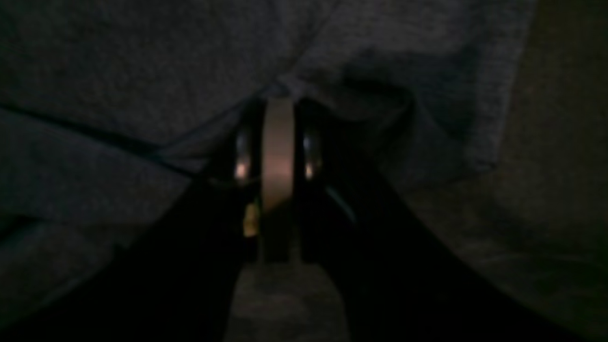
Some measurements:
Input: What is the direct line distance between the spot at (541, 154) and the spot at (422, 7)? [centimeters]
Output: approx. 6.9cm
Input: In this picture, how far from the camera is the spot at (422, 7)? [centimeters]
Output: approx. 11.9cm
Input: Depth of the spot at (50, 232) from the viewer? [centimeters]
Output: approx. 14.4cm
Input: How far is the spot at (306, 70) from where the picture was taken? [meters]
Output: approx. 0.126m
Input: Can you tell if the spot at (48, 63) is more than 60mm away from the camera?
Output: yes
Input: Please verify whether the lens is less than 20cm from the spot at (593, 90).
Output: yes
